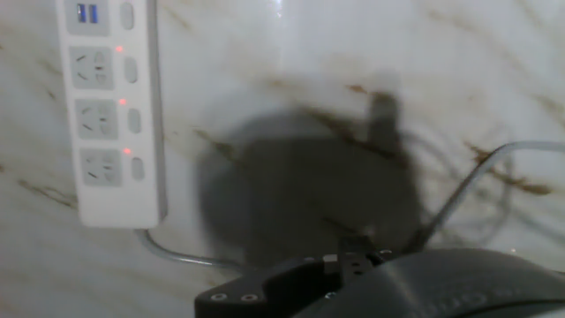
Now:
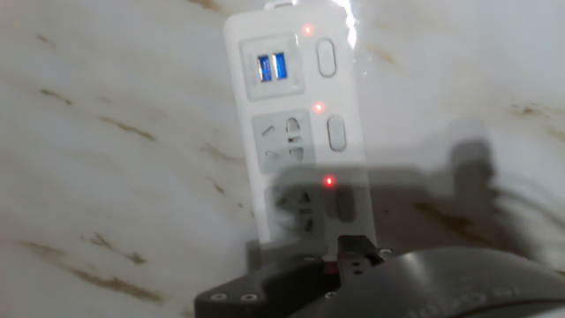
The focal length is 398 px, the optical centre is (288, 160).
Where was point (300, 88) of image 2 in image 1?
[106, 33]
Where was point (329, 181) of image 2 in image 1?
[123, 102]
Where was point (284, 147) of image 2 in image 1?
[92, 73]
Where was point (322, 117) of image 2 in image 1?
[121, 56]
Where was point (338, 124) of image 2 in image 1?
[132, 63]
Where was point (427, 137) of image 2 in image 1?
[207, 86]
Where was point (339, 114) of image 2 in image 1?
[133, 57]
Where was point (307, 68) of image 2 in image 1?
[113, 19]
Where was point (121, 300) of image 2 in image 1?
out of view
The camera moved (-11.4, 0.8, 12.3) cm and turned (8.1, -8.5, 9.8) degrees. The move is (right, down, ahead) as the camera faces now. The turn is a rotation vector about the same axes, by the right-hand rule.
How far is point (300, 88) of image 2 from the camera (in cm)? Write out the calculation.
Match in image 1: (106, 33)
Lens distortion: small
Corrected for the turn = (106, 33) rotated by (-8.1, 8.5, -9.8) degrees = (165, 123)
Shift in x = 165 - 300 = -135 px
Pixels from centre = 165 - 288 = -123 px
Depth = (focal length × move right - pixels from centre × move ahead) / shift = (398 × (-11.4) - (-123) × 12.3) / (-135) = (-4537.2 - (-1512.9)) / (-135) = -3024.3 / (-135) = 22.4 cm
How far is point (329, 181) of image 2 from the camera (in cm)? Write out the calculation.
Match in image 1: (123, 102)
Lens distortion: small
Corrected for the turn = (123, 102) rotated by (-8.1, 8.5, -9.8) degrees = (187, 182)
Shift in x = 187 - 329 = -142 px
Pixels from centre = 187 - 288 = -101 px
Depth = (focal length × move right - pixels from centre × move ahead) / shift = (398 × (-11.4) - (-101) × 12.3) / (-142) = (-4537.2 - (-1242.3)) / (-142) = -3294.9 / (-142) = 23.2 cm
